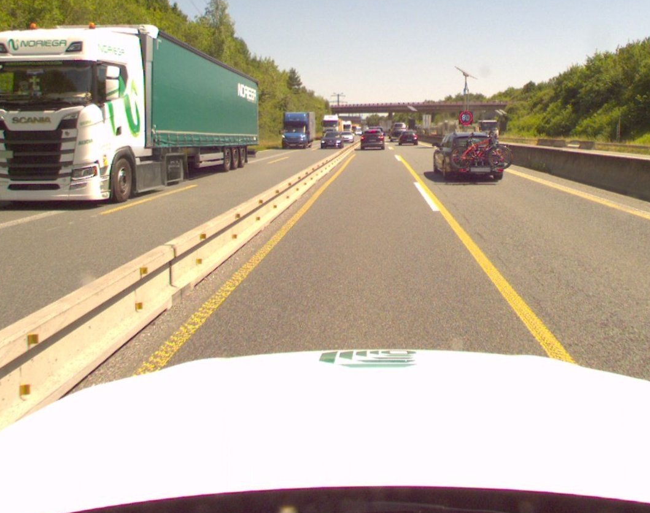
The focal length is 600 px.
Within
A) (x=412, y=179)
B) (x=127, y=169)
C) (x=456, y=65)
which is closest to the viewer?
(x=127, y=169)

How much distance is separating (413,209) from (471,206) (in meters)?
1.19

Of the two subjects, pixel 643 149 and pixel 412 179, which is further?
pixel 643 149

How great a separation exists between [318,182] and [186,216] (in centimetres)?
694

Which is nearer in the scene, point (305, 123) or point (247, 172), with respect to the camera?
point (247, 172)

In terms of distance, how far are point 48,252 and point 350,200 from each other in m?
6.48

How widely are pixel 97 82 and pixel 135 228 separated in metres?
5.79

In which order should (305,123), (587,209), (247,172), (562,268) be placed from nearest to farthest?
(562,268), (587,209), (247,172), (305,123)

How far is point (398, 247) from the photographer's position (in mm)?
7828

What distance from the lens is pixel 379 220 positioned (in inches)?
399

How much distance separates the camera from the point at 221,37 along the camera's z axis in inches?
2371

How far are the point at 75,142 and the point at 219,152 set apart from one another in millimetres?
10268

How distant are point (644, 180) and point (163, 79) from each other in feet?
39.5

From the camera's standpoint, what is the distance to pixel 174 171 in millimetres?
16572

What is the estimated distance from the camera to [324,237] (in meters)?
8.64

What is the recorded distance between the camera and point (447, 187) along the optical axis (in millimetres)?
15426

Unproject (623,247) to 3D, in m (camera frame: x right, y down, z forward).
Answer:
(3.83, -0.12, 7.52)

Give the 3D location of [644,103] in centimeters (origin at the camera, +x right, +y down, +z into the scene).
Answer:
(3518, -1628, 6124)

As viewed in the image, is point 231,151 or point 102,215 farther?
point 231,151

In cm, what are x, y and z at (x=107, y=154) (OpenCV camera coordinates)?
(-462, -220, 1290)

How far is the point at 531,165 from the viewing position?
21639 millimetres

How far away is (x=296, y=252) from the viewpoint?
760 centimetres

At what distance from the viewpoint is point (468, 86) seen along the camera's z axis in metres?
46.8
